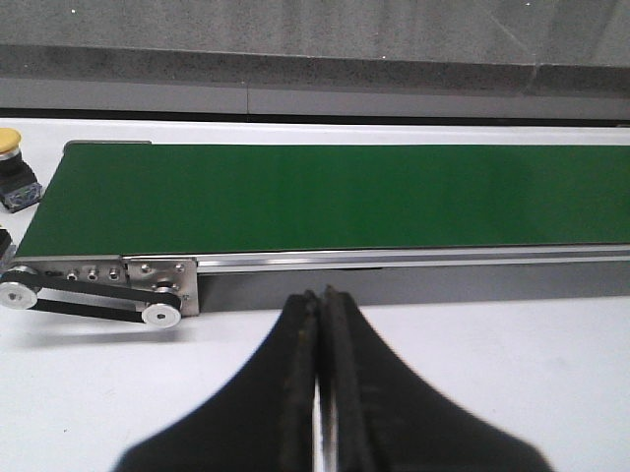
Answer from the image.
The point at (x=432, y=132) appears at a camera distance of 66 centimeters.
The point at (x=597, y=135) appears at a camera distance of 69 centimeters.
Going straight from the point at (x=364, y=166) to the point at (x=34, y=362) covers 32 centimeters.
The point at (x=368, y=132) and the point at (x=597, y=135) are 33 centimeters apart.
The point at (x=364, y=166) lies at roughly 47 centimeters from the camera.
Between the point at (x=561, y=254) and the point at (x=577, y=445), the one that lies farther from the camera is the point at (x=561, y=254).
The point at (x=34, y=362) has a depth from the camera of 36 centimeters.
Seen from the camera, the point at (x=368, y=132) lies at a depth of 65 centimeters.
